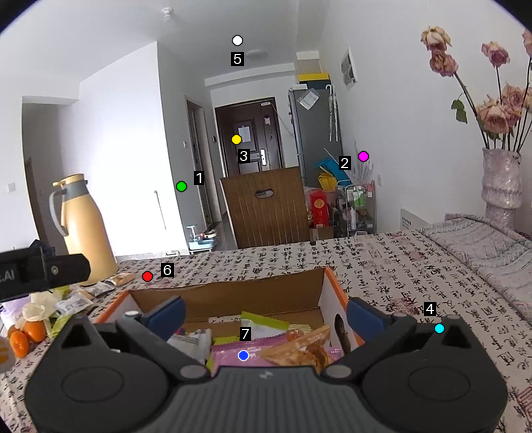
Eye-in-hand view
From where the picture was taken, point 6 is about fifty-nine centimetres away.
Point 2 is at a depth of two hundred nine centimetres.
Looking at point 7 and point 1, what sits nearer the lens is point 7.
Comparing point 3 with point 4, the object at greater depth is point 3.
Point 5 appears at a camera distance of two hundred fifty-four centimetres.
